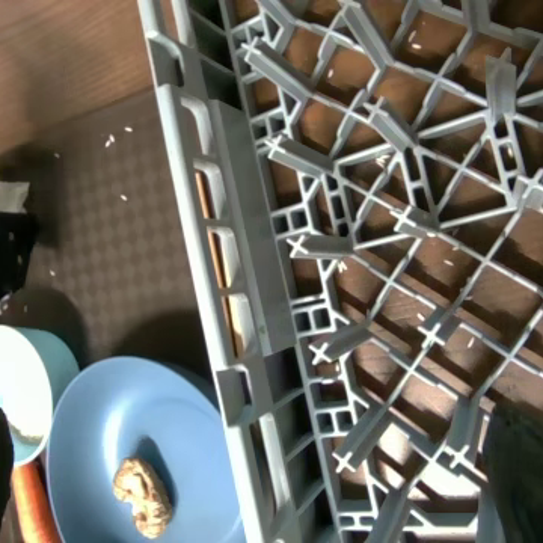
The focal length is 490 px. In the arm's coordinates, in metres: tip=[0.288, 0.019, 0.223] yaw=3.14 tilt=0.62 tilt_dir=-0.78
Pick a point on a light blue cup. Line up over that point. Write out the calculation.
Light blue cup: at (20, 367)
Where the gripper would land: (420, 327)
Error right in the picture ≈ -0.339 m
Error up in the picture ≈ -0.056 m
Picture right, in the arm's axes = (cos(yaw), sin(yaw)) = (cos(3.14), sin(3.14)) = (-1.000, 0.002)
Picture up, in the arm's axes = (-sin(yaw), cos(yaw)) = (-0.002, -1.000)
Move = error right × picture right + error up × picture up = -0.339 × (-1.000, 0.002) + (-0.056) × (-0.002, -1.000) = (0.339, 0.055) m
Target = tip + move = (0.288, 0.019) + (0.339, 0.055) = (0.627, 0.074) m
Distance to move = √(0.339² + 0.055²) = 0.343 m
Lined up already (within 0.02 m)? 0.343 ≥ 0.02, so no
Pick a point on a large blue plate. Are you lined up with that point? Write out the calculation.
Large blue plate: at (133, 412)
Where the gripper would land: (420, 327)
Error right in the picture ≈ -0.224 m
Error up in the picture ≈ -0.083 m
Picture right, in the arm's axes = (cos(yaw), sin(yaw)) = (cos(3.14), sin(3.14)) = (-1.000, 0.002)
Picture up, in the arm's axes = (-sin(yaw), cos(yaw)) = (-0.002, -1.000)
Move = error right × picture right + error up × picture up = -0.224 × (-1.000, 0.002) + (-0.083) × (-0.002, -1.000) = (0.224, 0.083) m
Target = tip + move = (0.288, 0.019) + (0.224, 0.083) = (0.512, 0.102) m
Distance to move = √(0.224² + 0.083²) = 0.239 m
Lined up (within 0.02 m)? 0.239 ≥ 0.02, so no
